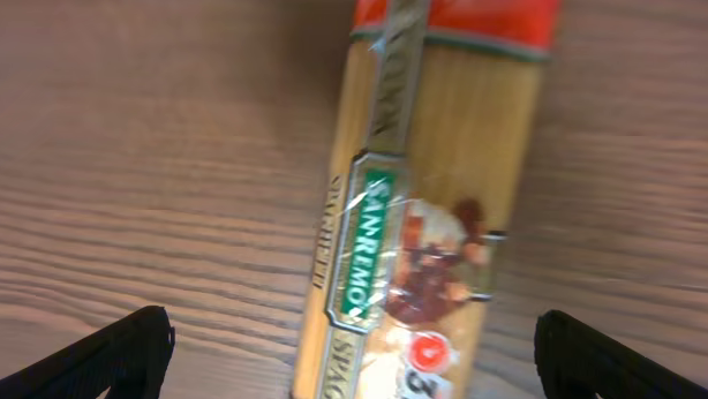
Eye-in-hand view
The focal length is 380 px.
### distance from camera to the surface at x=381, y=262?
16 cm

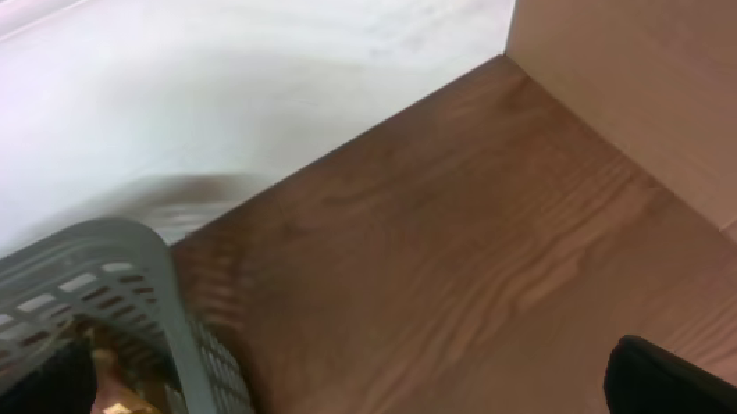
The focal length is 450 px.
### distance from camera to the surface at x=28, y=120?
42 cm

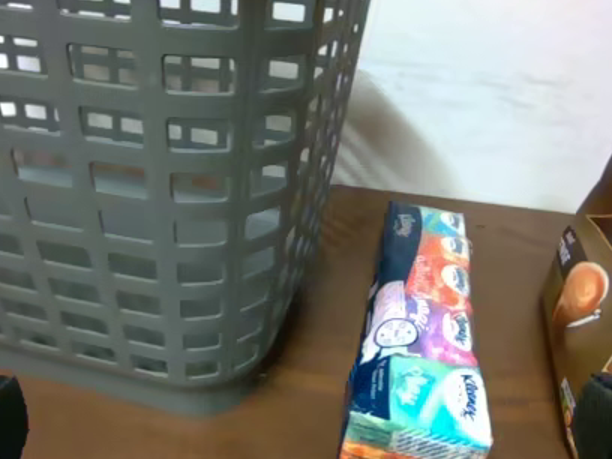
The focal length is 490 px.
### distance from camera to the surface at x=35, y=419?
29 cm

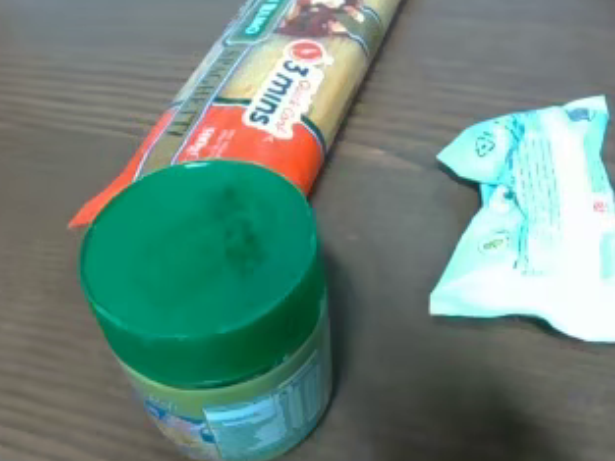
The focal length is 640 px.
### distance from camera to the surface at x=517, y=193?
24 cm

